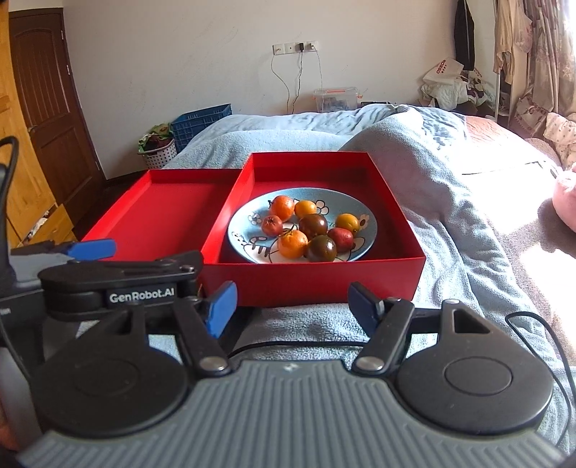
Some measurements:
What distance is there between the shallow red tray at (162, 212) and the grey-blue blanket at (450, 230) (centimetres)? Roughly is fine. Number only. 53
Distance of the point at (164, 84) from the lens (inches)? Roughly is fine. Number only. 73
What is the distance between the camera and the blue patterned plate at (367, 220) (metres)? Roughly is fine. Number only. 0.37
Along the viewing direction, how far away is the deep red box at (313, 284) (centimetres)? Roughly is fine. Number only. 26
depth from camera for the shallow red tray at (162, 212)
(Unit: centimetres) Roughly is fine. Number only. 45
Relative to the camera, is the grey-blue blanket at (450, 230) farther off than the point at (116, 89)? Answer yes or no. no
